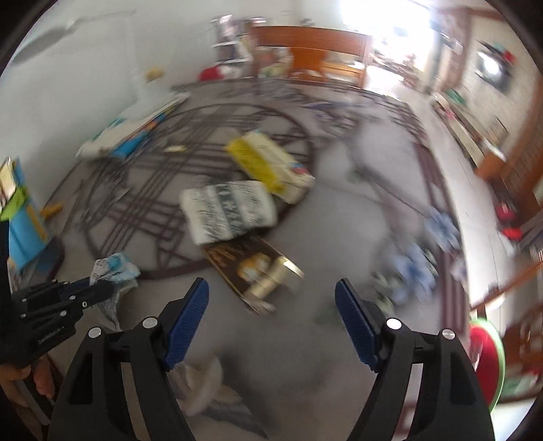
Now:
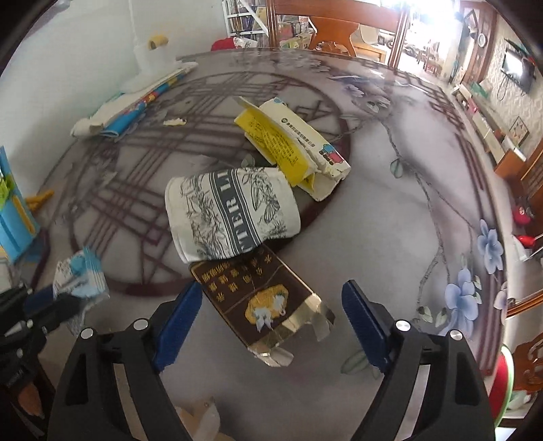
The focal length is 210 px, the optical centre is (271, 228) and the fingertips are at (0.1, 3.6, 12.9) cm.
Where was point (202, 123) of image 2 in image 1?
[199, 150]
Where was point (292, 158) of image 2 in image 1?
[269, 174]
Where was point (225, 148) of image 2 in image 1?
[219, 170]
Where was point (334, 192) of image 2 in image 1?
[302, 196]
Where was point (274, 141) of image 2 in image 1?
[255, 162]
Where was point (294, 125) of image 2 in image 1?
[270, 150]
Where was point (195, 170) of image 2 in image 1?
[198, 185]
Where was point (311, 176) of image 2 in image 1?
[283, 186]
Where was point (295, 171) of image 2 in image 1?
[271, 183]
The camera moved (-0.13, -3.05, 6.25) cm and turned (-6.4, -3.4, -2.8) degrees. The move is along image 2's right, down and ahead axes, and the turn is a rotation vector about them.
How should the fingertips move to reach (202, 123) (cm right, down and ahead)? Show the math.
In image 1: (199, 150)
Lens distortion: too large to triangulate
Estimated depth ≈ 24.5 cm
Right of the camera ≈ -9.3 cm
Down from the camera ≈ -14.1 cm
From the fingertips = (right, down, depth) - fingertips = (-9.3, -14.1, 24.5) - (0.1, 3.6, 12.9) = (-9.4, -17.7, 11.6) cm
Between the fingers? no
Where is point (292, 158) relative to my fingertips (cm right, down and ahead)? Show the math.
In image 1: (269, 174)
Lens distortion: small
Corrected for the turn = (269, 174) rotated by (6.4, 3.4, 2.8) degrees = (285, 148)
Parallax in y = 148 - 158 = -10 px
Pixels from centre = 148 - 228 = -80 px
Depth = (focal length × move down - pixels from centre × move ahead) / parallax = (210 × (-3.05) - (-80) × 6.25) / (-10) = (-640.5 - (-500)) / (-10) = -140.5 / (-10) = 14.1 cm
Right of the camera ≈ 1.5 cm
Down from the camera ≈ -4.9 cm
From the fingertips = (right, down, depth) - fingertips = (1.5, -4.9, 14.1) - (0.1, 3.6, 12.9) = (1.4, -8.5, 1.2) cm
Between the fingers? no
